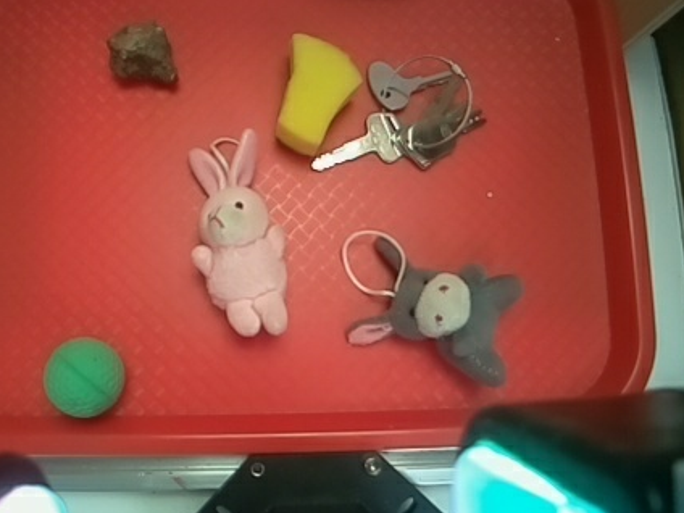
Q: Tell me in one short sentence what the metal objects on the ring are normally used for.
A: Keys are normally used for opening and closing locks.
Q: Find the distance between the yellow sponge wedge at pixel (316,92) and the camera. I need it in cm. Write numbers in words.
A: Twenty-nine centimetres.
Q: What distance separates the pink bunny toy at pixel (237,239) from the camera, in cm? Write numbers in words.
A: Twenty-six centimetres.
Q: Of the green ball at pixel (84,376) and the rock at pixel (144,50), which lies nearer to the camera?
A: The green ball.
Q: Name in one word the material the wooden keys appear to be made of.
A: Metal
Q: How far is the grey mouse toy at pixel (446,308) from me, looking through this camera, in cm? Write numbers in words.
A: Twenty-eight centimetres.
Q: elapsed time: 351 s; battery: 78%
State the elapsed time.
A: 351 seconds
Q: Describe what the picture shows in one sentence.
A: A red tray holds a pink plush bunny, a grey plush animal, a green ball, a yellow block, a bunch of keys and a brown rock-like lump, with parts of a gripper at the bottom edge.
